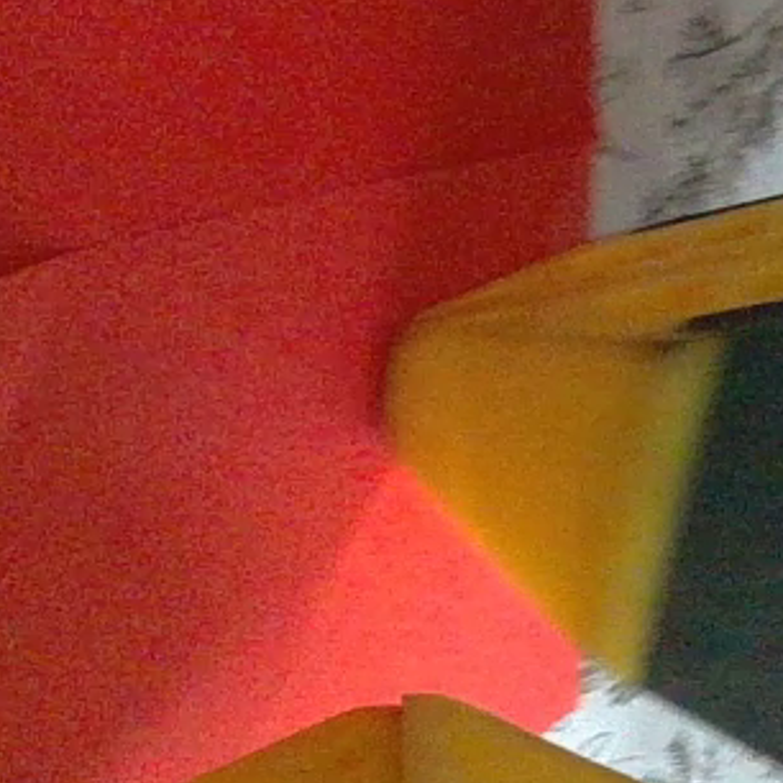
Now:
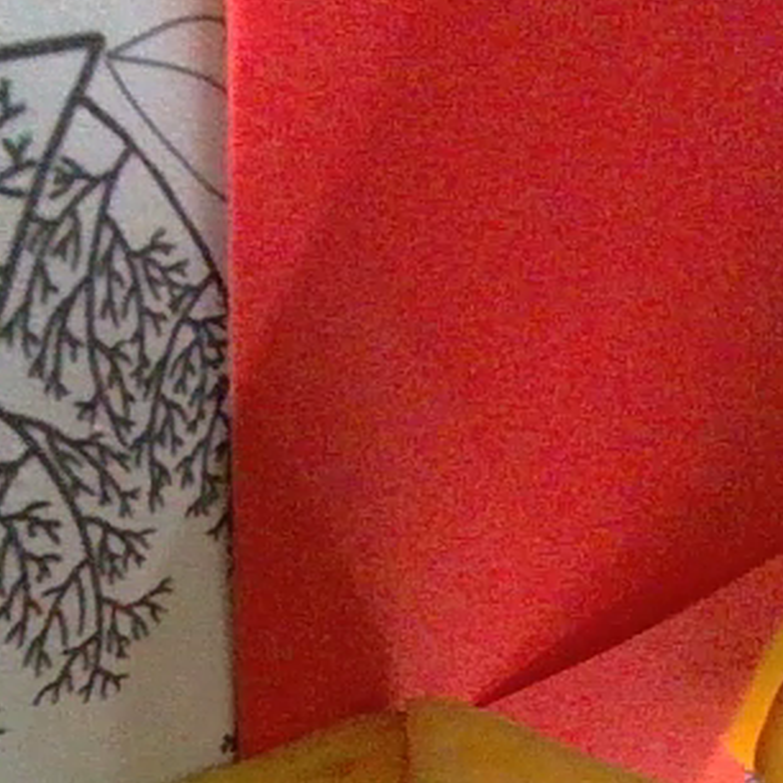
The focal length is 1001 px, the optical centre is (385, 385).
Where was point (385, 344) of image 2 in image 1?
moved
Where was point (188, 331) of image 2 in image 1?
moved
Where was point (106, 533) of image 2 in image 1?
moved
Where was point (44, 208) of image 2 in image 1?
out of view
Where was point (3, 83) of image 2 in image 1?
out of view
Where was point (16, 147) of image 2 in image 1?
out of view
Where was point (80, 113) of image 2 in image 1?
out of view
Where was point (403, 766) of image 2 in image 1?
on the gripper
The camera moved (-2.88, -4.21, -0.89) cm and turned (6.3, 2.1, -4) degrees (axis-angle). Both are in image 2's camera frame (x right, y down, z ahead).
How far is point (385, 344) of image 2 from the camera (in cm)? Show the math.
Match in image 1: it moved, so can't triangulate
Depth by eye ≈ 8.1 cm
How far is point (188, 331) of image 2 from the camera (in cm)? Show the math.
Match in image 1: it moved, so can't triangulate
Depth by eye ≈ 6.8 cm
